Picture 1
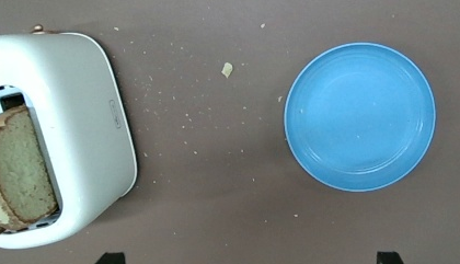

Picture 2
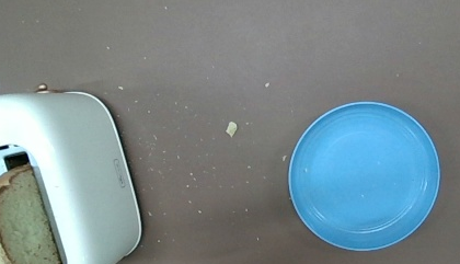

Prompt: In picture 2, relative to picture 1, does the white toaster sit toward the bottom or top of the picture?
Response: bottom

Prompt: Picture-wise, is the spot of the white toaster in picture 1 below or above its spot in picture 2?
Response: above

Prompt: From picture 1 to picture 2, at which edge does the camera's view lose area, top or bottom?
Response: bottom

